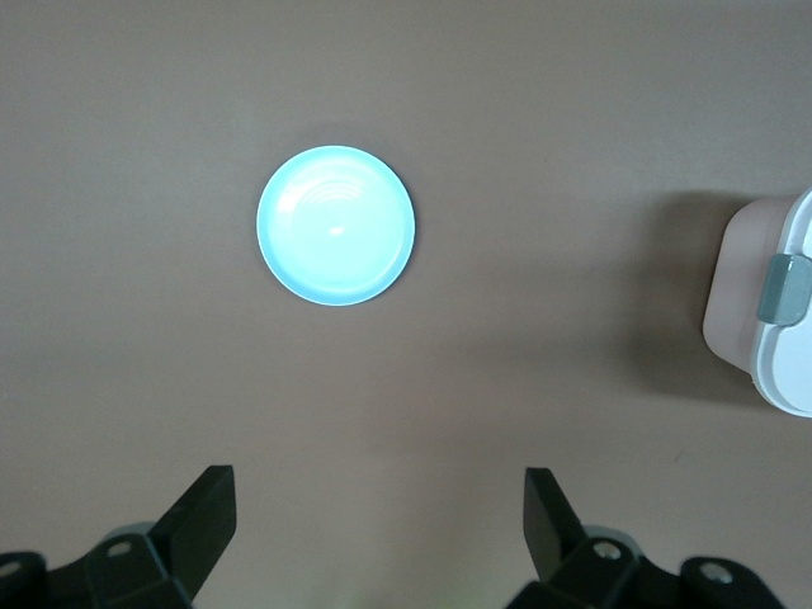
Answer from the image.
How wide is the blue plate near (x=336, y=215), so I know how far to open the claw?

7.3 inches

